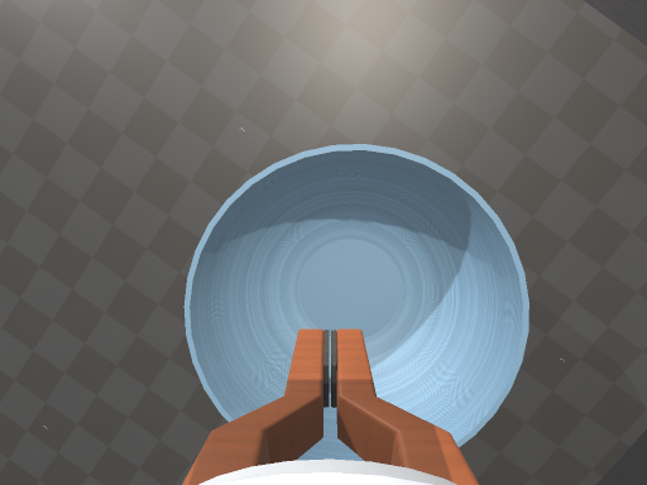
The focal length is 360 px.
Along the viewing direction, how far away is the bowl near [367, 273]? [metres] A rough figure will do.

About 0.24 m.

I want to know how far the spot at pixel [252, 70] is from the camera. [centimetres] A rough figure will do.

The camera is 24 cm from the spot at pixel [252, 70].

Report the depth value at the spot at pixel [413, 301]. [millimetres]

The camera is 240 mm from the spot at pixel [413, 301].

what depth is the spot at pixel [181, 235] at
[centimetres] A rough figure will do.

Around 25 cm.

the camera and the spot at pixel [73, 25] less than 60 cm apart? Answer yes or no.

yes

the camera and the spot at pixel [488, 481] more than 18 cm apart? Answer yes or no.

yes

